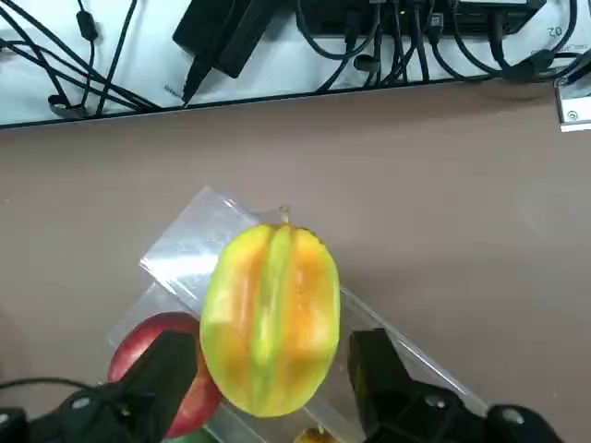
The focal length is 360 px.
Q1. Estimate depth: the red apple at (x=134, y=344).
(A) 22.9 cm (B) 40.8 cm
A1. (A) 22.9 cm

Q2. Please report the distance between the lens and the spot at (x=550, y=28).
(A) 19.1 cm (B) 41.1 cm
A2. (B) 41.1 cm

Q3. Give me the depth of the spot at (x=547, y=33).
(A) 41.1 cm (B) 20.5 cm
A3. (A) 41.1 cm

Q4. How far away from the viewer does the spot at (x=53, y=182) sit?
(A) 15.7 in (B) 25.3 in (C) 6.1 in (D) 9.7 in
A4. (A) 15.7 in

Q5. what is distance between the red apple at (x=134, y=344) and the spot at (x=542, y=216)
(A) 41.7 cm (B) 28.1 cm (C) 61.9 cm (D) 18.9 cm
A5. (A) 41.7 cm

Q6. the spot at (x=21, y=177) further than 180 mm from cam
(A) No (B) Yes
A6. (B) Yes

